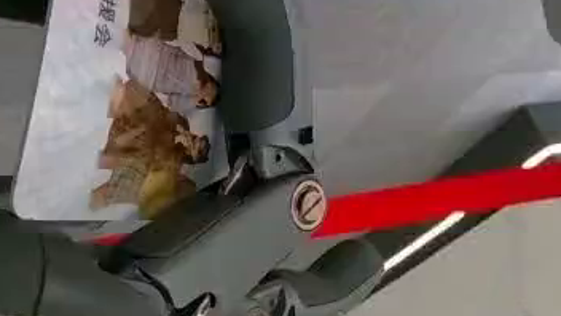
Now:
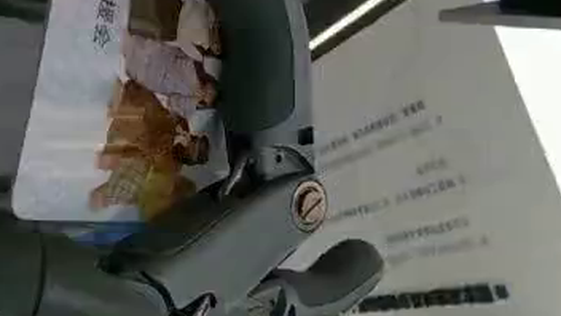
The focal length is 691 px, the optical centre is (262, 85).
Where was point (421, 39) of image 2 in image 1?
[523, 244]
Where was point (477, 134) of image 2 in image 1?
out of view
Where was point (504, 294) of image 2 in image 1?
out of view
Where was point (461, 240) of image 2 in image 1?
out of view
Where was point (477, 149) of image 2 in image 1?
out of view
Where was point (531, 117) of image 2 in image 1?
out of view
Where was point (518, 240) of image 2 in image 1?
out of view
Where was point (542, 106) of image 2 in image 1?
out of view
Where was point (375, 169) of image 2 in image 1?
out of view
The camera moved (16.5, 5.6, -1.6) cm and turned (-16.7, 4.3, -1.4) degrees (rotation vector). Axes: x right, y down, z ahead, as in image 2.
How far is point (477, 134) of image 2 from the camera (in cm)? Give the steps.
Match in image 1: out of view, so can't triangulate
Estimated depth ≈ 313.5 cm
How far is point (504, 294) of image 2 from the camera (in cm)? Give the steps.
Match in image 1: out of view, so can't triangulate
Estimated depth ≈ 313.0 cm
